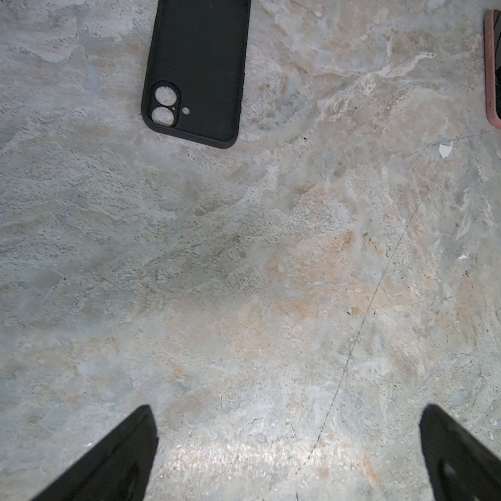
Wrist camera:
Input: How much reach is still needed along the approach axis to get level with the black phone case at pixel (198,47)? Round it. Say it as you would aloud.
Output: Nine inches
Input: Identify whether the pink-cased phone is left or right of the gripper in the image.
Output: Right
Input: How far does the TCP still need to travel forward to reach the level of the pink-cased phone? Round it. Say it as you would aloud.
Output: Twelve inches
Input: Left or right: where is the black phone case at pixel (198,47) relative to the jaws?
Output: Left
